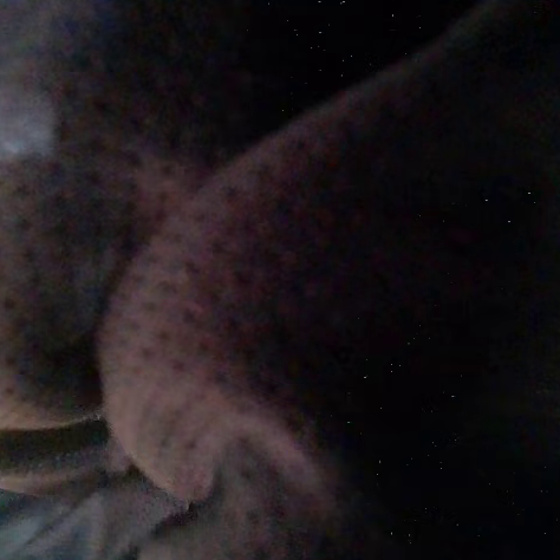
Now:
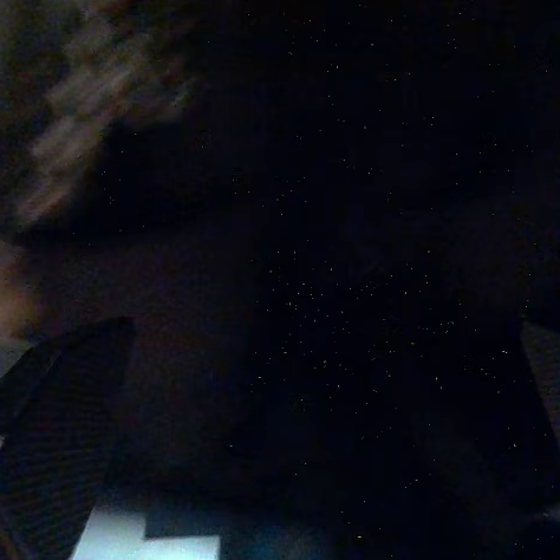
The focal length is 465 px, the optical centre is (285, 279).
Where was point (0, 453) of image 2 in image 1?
on the gripper
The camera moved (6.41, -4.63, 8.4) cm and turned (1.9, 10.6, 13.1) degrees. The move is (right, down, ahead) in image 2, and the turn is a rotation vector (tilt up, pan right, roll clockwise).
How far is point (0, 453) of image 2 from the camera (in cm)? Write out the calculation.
In image 1: it moves with the camera, so can't triangulate
Estimated depth ≈ 5.7 cm
